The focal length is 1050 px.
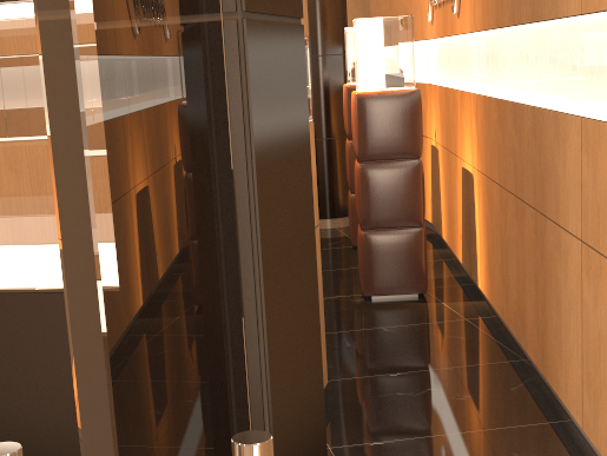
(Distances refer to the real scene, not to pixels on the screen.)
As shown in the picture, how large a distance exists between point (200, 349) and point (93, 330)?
40 centimetres

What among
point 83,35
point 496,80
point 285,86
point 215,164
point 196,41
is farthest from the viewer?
point 496,80

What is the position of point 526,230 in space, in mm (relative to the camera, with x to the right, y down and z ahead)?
(1178, 15, 5576)

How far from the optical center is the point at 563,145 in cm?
465

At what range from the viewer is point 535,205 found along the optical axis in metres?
5.31

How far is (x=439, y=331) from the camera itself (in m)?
6.65

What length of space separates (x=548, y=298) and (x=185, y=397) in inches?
176

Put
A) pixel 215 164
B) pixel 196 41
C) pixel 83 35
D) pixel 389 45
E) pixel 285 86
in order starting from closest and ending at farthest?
pixel 83 35, pixel 196 41, pixel 215 164, pixel 285 86, pixel 389 45

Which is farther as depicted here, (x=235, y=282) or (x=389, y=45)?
(x=389, y=45)

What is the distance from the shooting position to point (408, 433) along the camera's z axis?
4889 mm

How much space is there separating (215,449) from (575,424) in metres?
4.18

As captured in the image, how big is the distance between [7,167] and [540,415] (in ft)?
13.2

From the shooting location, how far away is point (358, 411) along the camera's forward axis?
17.1 feet

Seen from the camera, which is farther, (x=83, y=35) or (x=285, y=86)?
(x=285, y=86)

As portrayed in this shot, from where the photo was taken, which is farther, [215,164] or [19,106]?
[19,106]

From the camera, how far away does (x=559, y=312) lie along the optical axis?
16.0 ft

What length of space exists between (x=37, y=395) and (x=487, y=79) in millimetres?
5483

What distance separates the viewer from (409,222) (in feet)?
24.6

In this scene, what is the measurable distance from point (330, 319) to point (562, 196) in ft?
8.85

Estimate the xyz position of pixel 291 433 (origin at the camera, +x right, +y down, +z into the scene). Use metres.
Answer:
(-0.02, 0.31, 1.57)

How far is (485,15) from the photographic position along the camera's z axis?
6583mm

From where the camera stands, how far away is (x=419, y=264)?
296 inches

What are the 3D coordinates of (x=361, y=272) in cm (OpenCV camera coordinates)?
(42, 33, 759)
